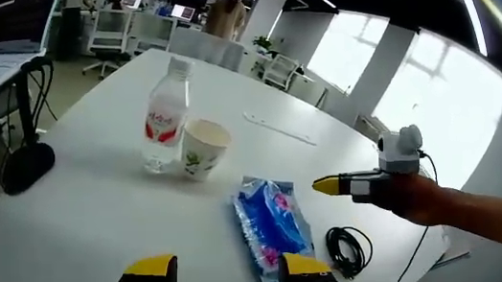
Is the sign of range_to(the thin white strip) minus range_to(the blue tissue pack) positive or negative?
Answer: positive
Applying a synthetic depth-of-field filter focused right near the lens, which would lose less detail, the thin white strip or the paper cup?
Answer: the paper cup
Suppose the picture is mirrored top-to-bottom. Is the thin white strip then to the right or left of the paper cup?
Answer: right
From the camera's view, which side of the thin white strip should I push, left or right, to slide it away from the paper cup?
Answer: left
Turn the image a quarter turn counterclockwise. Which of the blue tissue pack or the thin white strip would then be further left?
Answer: the thin white strip
